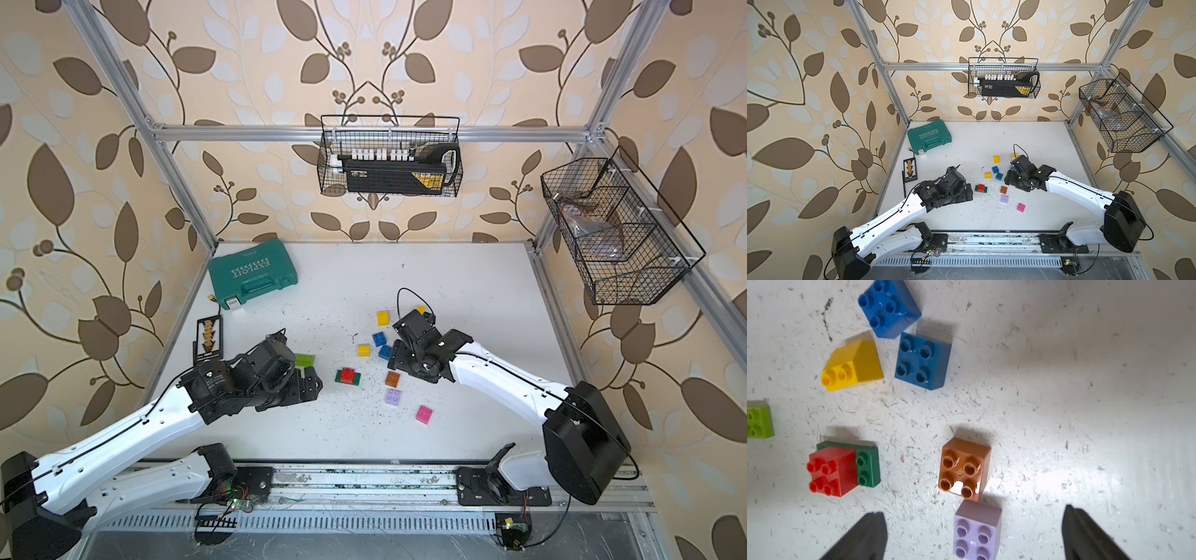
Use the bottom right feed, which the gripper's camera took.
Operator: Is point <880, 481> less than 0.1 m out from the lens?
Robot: no
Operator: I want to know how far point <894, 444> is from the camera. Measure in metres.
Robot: 0.21 m
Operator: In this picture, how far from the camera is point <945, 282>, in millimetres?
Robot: 166 mm
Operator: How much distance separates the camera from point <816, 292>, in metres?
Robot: 0.20 m
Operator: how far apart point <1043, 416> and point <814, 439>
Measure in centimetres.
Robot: 22 cm
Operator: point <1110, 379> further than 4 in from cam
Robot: yes
